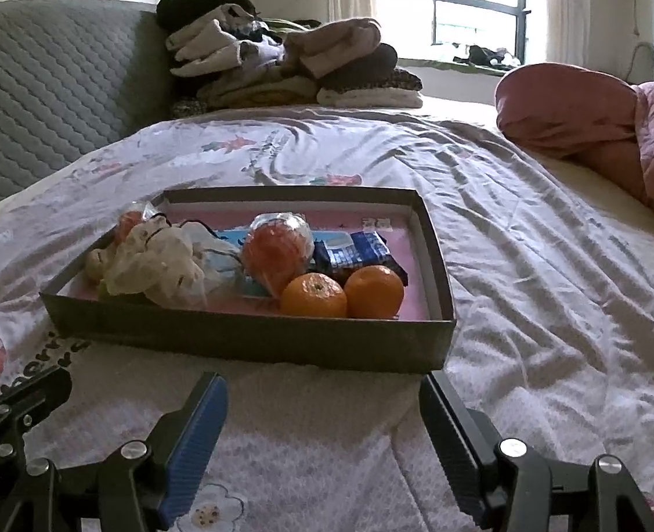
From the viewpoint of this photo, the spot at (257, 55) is 47 inches away.
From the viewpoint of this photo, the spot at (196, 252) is 10 inches away.
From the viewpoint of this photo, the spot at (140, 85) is 42 inches away.
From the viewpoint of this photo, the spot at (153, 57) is 44 inches away.
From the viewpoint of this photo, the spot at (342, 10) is 83 inches away.
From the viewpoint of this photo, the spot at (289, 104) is 48 inches away.
